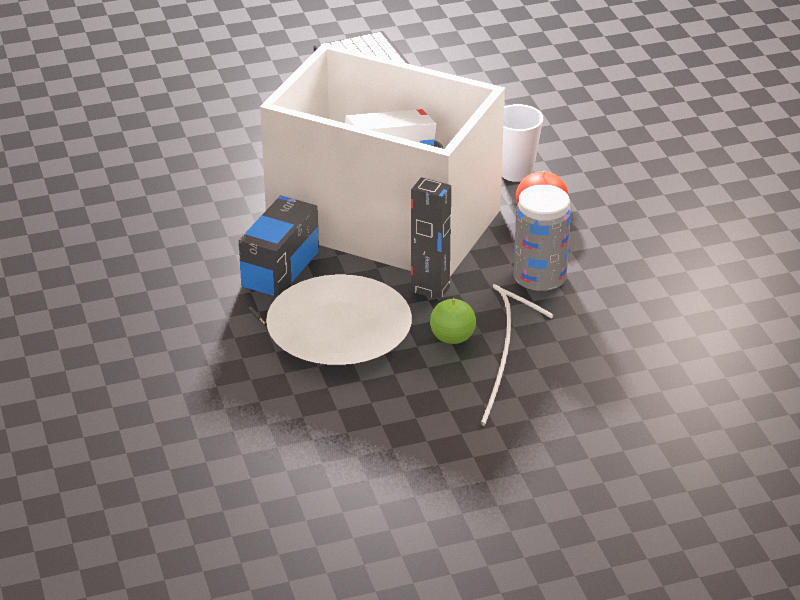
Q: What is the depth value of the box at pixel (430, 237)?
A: 9.0 feet.
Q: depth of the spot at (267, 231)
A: 9.2 feet.
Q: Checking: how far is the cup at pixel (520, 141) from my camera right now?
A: 9.8 feet.
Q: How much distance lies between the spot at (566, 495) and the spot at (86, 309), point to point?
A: 2.5 feet.
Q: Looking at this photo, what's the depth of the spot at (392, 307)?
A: 9.1 feet.
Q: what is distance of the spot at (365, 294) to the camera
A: 9.2 feet.
